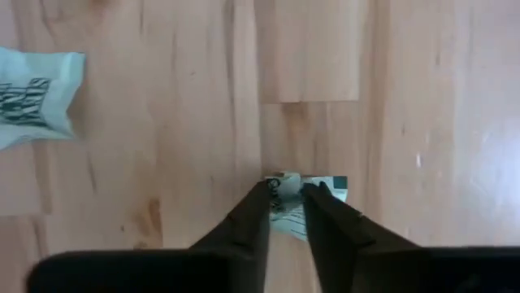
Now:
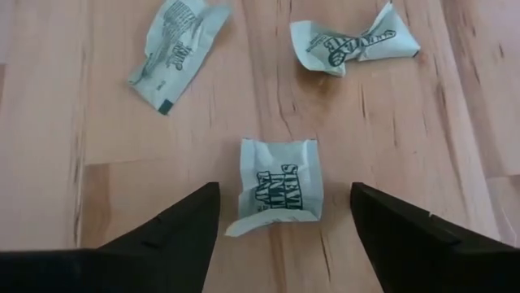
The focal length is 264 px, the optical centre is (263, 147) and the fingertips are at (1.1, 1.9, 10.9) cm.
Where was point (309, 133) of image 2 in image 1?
[77, 43]
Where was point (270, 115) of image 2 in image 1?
[31, 21]
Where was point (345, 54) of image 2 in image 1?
out of view
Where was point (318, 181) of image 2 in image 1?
[68, 100]
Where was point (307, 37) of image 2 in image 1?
out of view
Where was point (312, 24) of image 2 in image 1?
out of view
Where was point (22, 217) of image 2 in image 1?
out of view
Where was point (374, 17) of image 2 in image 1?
out of view
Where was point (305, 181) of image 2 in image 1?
[52, 98]
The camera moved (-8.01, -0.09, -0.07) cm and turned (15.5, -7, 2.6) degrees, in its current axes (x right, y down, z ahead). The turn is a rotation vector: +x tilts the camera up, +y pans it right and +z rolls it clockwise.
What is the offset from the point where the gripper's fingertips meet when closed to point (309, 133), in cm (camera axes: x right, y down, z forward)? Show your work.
Match in image 1: (77, 43)
Lens distortion: small
Without the rotation = (77, 43) rotated by (-15.5, 7, -2.6) degrees = (128, 130)
Disparity in x = 128 - 309 = -181 px
Pixels from centre = 128 - 263 = -135 px
Depth = (focal length * move right - pixels from centre * move ahead) / disparity = (264 * (-8.01) - (-135) * (-0.07)) / (-181) = (-2114.64 - 9.45) / (-181) = -2124.09 / (-181) = 11.7 cm
Right of the camera = (x - centre x) * depth / focal length = (309 - 263) * 11.7 / 264 = 2.0 cm
Down from the camera = (y - centre y) * depth / focal length = (133 - 147) * 11.7 / 264 = -0.6 cm
From the fingertips = (right, down, depth) - fingertips = (2.0, -0.6, 11.7) - (1.1, 1.9, 10.9) = (0.9, -2.5, 0.8) cm
Is that point where the fingertips would close? no
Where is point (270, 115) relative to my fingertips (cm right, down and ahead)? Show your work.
Match in image 1: (31, 21)
Lens distortion: small
Without the rotation = (31, 21) rotated by (-15.5, 7, -2.6) degrees = (94, 115)
Disparity in x = 94 - 270 = -176 px
Pixels from centre = 94 - 263 = -169 px
Depth = (focal length * move right - pixels from centre * move ahead) / disparity = (264 * (-8.01) - (-169) * (-0.07)) / (-176) = (-2114.64 - 11.83) / (-176) = -2126.47 / (-176) = 12.1 cm
Right of the camera = (x - centre x) * depth / focal length = (270 - 263) * 12.1 / 264 = 0.3 cm
Down from the camera = (y - centre y) * depth / focal length = (115 - 147) * 12.1 / 264 = -1.5 cm
From the fingertips = (right, down, depth) - fingertips = (0.3, -1.5, 12.1) - (1.1, 1.9, 10.9) = (-0.8, -3.4, 1.2) cm
Is that point where the fingertips would close? no
